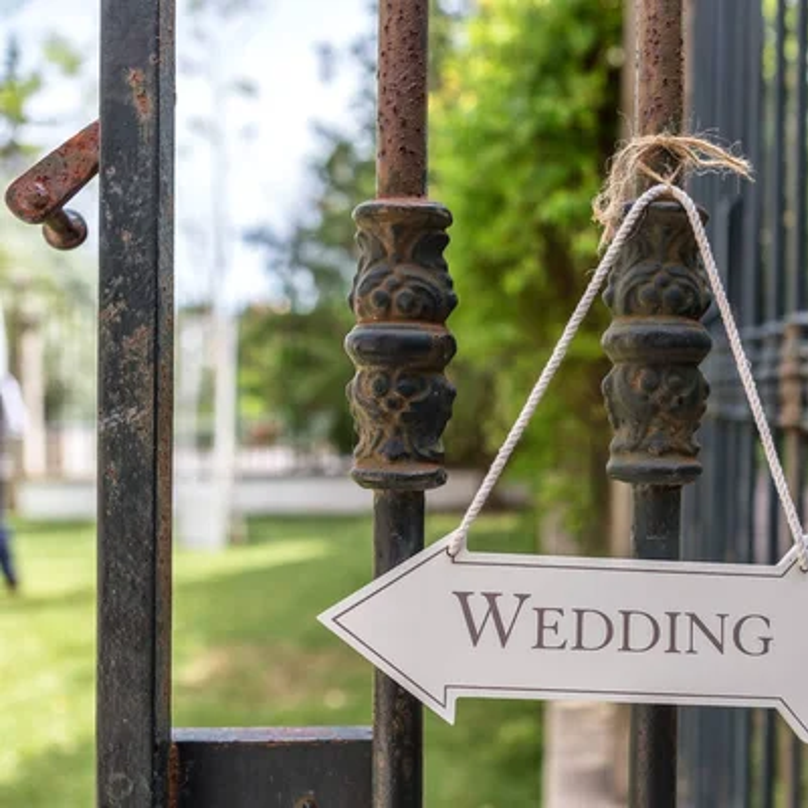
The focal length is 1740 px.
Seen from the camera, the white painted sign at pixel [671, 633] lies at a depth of eighty-seven centimetres.
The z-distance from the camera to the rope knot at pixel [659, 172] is ninety centimetres.
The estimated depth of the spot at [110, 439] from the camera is eighty-nine centimetres.
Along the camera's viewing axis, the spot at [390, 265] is eighty-nine centimetres out.
